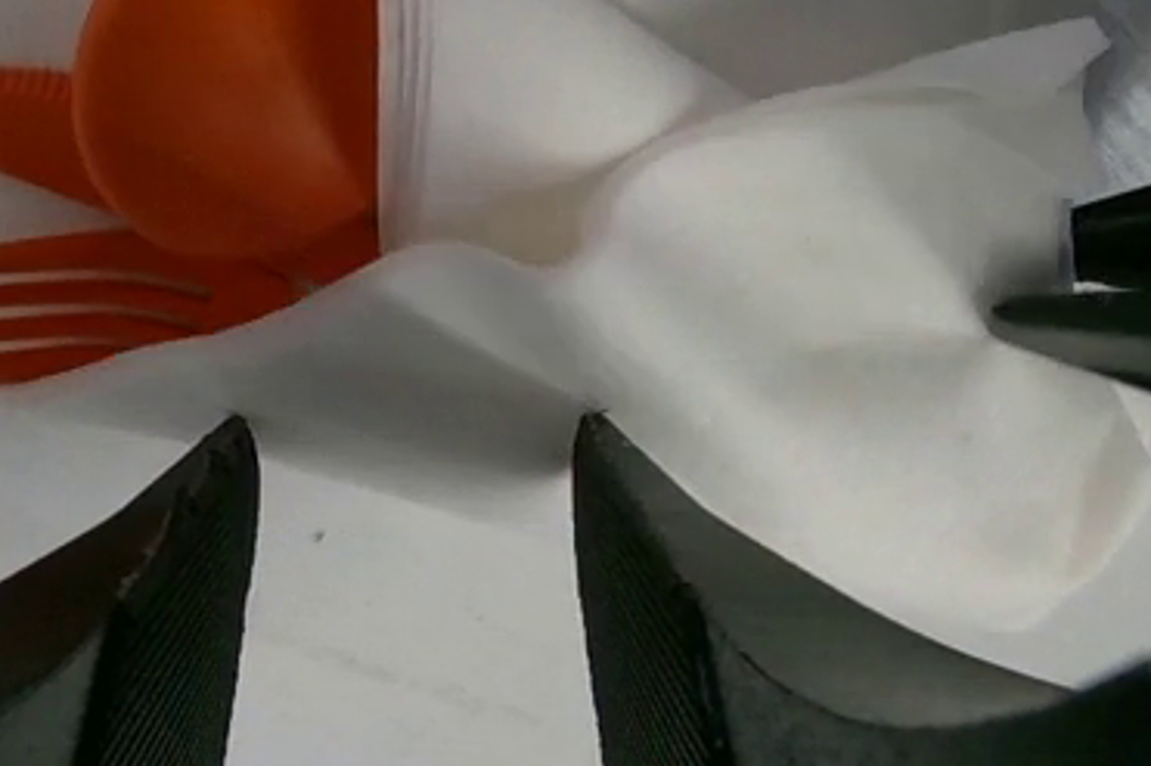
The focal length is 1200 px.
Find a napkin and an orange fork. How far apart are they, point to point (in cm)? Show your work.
Napkin: pixel (761, 283), depth ≈ 14.9 cm
Orange fork: pixel (63, 299), depth ≈ 13.4 cm
Difference across the image ≈ 8.3 cm
Depth difference = 14.9 - 13.4 = 1.5 cm
Distance = √(difference across the image² + depth difference²) = √(8.3² + 1.5²) = 8.4 cm
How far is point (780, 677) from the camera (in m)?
0.07
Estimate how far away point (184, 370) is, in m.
0.14
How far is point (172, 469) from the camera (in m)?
0.12
